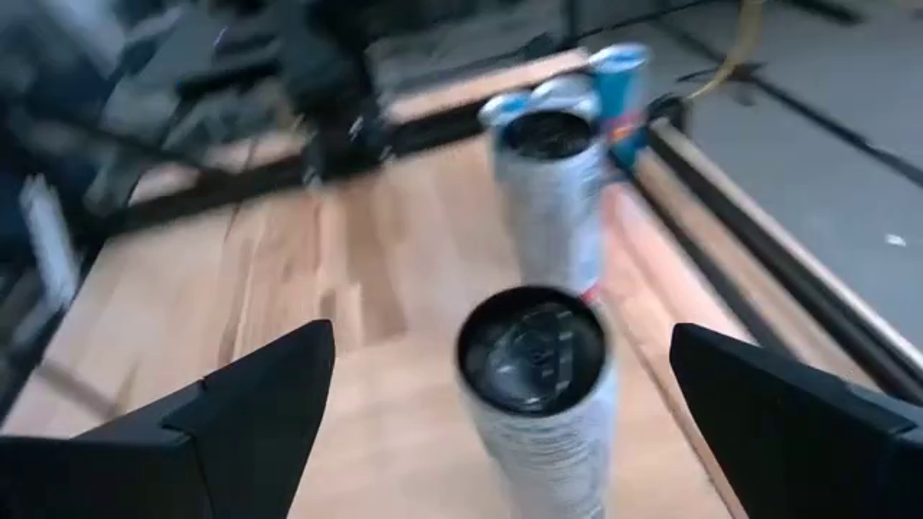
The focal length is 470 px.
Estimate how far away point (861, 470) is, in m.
0.062
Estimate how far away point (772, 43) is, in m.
2.448
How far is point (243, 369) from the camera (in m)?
0.077
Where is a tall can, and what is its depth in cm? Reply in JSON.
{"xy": [550, 150], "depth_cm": 25.5}
